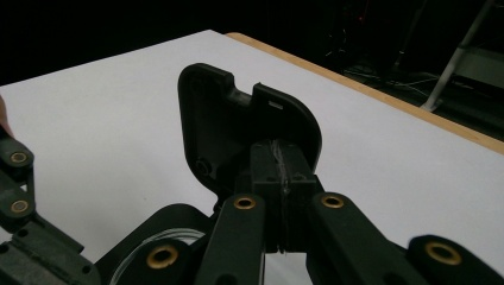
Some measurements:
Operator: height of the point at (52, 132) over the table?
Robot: 0.0 cm
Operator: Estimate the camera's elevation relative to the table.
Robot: 21.0 cm
